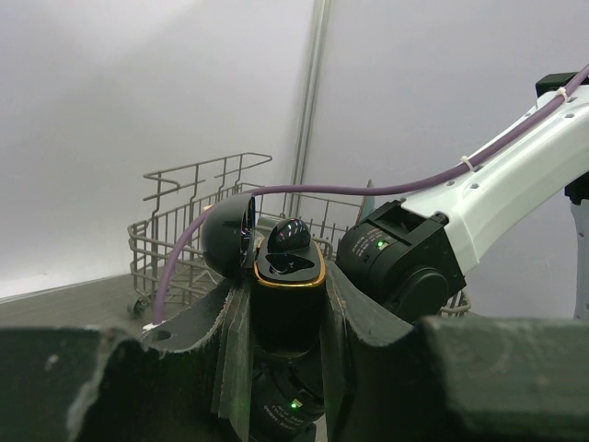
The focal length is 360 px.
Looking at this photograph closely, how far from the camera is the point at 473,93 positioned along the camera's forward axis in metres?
0.767

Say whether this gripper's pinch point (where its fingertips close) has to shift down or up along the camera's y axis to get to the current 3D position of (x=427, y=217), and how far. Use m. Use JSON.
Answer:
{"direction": "up", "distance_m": 0.022}

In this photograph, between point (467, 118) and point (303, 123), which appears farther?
point (303, 123)

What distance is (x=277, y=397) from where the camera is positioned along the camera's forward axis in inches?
10.25

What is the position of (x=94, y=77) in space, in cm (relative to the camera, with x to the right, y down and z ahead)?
(-34.6, -25.0, 61.6)

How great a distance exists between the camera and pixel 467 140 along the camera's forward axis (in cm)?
78.4

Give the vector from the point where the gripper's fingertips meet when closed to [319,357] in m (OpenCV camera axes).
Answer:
(0.020, 0.074, 0.097)

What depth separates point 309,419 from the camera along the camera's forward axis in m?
0.264

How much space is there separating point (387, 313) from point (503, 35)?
84.8 cm

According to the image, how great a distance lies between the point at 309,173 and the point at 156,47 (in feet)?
1.718

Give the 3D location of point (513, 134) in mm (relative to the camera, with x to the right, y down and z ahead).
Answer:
(166, -67, 274)

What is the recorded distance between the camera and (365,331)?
7.5 cm

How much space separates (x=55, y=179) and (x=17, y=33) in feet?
0.727

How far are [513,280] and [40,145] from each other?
927mm

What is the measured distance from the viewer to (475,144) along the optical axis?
77.5cm

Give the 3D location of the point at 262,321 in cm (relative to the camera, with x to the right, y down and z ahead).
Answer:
(-1.1, 3.2, 11.8)

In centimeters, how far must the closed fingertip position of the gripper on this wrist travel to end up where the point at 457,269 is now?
14.9

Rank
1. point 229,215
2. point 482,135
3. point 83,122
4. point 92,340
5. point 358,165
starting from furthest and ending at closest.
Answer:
1. point 358,165
2. point 482,135
3. point 83,122
4. point 229,215
5. point 92,340

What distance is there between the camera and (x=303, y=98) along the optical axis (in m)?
1.019

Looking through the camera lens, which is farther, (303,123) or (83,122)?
(303,123)

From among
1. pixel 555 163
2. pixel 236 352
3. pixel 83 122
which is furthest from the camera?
pixel 83 122

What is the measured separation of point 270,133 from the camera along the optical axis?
0.964m

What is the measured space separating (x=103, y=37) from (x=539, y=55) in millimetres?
803

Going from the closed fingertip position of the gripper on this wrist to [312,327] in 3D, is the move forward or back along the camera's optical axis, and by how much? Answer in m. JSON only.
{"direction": "back", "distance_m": 0.029}

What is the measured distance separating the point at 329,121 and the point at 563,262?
0.638 meters

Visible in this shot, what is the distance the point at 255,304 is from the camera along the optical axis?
11.5cm

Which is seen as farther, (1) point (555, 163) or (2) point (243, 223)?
(1) point (555, 163)
